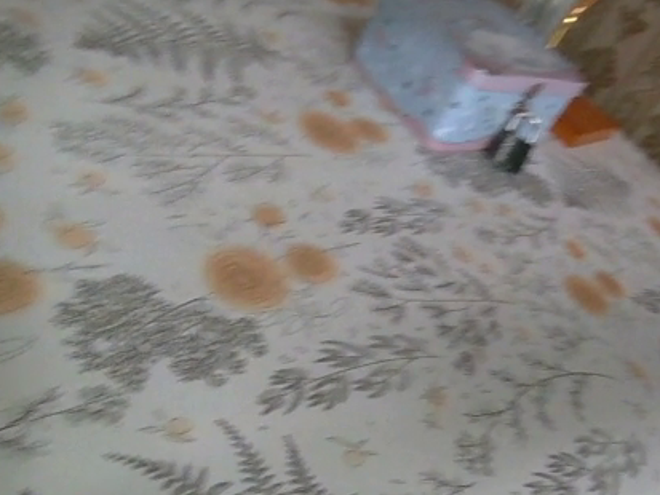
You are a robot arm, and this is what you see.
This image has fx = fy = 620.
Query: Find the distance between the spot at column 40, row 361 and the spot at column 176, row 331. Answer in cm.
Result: 5.4 centimeters
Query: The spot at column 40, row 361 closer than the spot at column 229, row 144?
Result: Yes
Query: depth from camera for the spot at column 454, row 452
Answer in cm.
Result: 28.3 centimeters
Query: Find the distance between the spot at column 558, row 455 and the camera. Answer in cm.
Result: 30.8 centimeters
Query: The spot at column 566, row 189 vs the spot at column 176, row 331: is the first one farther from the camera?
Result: Yes
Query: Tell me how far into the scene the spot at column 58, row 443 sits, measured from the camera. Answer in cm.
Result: 21.9 centimeters
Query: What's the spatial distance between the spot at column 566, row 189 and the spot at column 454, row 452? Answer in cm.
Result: 35.5 centimeters
